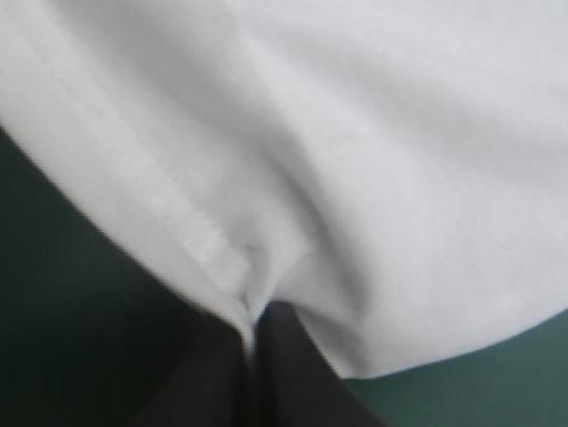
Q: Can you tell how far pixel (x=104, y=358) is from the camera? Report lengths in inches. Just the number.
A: 4.7
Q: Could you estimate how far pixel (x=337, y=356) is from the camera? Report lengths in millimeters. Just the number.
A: 124
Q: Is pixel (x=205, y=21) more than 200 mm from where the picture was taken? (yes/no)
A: no
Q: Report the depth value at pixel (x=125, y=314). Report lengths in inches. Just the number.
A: 4.7
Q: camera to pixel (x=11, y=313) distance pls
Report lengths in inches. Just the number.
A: 4.6
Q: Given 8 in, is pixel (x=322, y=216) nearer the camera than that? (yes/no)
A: yes
